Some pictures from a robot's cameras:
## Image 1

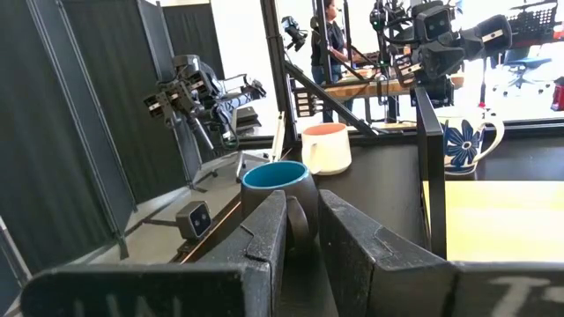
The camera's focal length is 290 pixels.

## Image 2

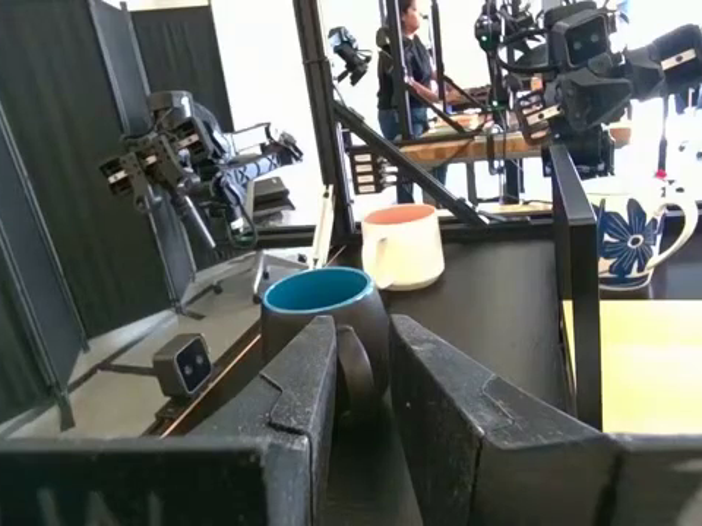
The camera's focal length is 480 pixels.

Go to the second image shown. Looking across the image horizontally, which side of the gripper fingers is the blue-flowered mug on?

right

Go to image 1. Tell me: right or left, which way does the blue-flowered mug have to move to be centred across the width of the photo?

left

